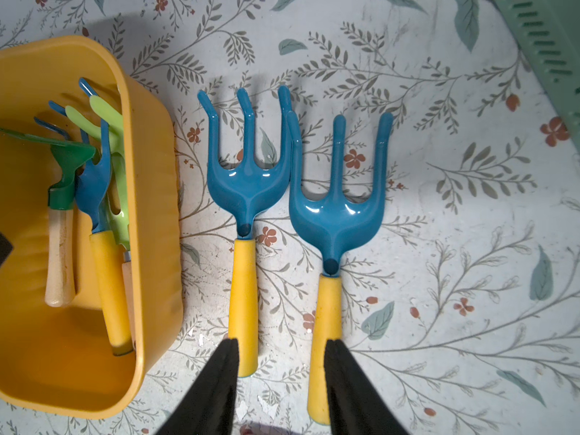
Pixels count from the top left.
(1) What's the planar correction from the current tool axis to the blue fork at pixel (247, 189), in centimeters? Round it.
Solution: 3 centimeters left; 1 centimeter up.
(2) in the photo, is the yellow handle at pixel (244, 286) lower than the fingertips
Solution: No.
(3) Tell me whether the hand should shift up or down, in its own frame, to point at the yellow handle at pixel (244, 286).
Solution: You'd move down.
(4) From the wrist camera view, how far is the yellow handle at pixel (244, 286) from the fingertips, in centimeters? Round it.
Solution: ~11 centimeters.
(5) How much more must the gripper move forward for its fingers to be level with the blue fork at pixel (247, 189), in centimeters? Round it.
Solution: ~13 centimeters.
